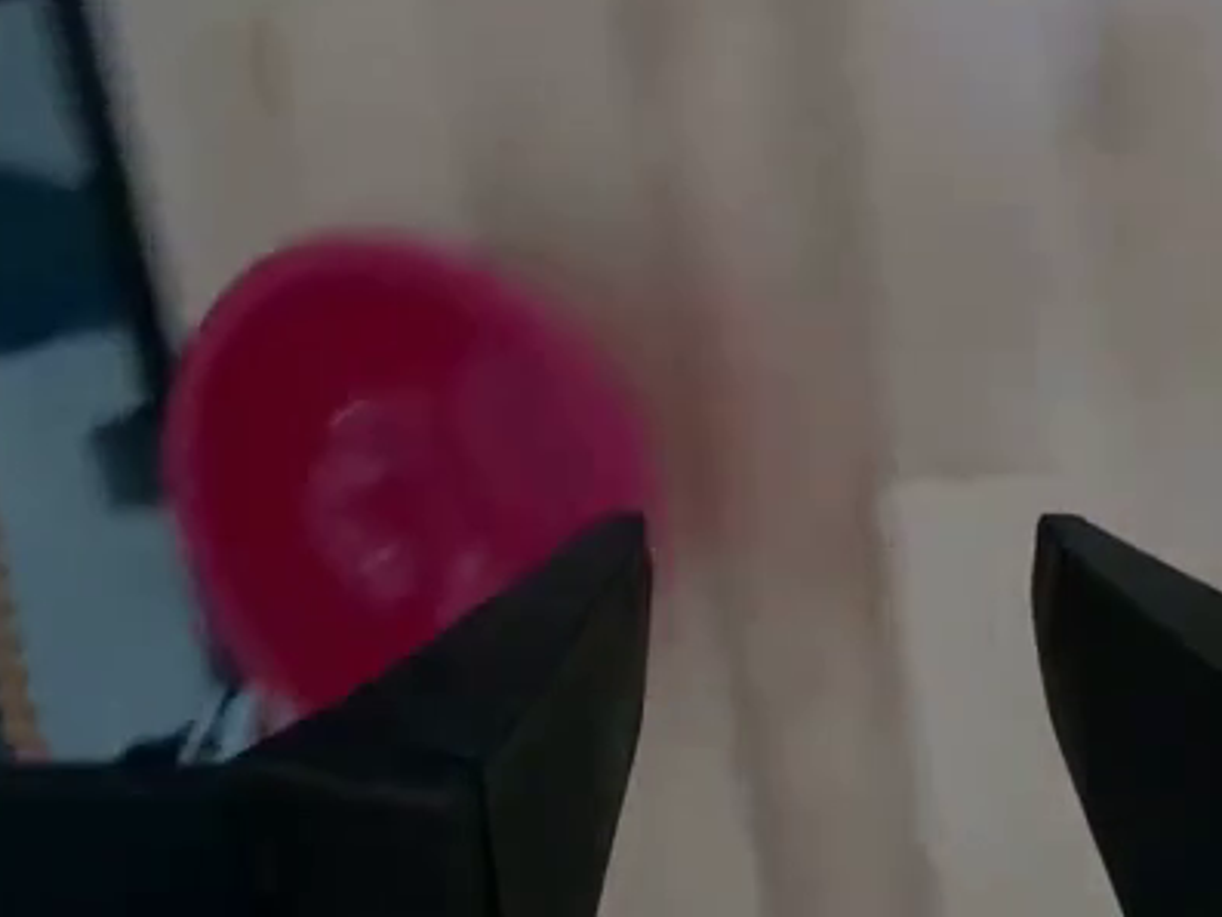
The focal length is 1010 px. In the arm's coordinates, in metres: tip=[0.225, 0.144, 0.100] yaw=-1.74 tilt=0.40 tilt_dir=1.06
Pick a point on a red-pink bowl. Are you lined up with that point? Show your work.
Red-pink bowl: at (389, 469)
Spot straight below the gripper: (998, 340)
Error right in the picture ≈ -0.152 m
Error up in the picture ≈ -0.043 m
Picture right, in the arm's axes = (cos(yaw), sin(yaw)) = (cos(-1.74), sin(-1.74)) = (-0.168, -0.986)
Picture up, in the arm's axes = (-sin(yaw), cos(yaw)) = (0.986, -0.168)
Move = error right * picture right + error up * picture up = -0.152 * (-0.168, -0.986) + (-0.043) * (0.986, -0.168) = (-0.017, 0.157) m
New position = tip + move = (0.225, 0.144) + (-0.017, 0.157) = (0.208, 0.301) m
Length of the move = sqrt((-0.017)^2 + 0.157^2) = 0.158 m
Lined up (within 0.02 m)? 0.158 >= 0.02, so no
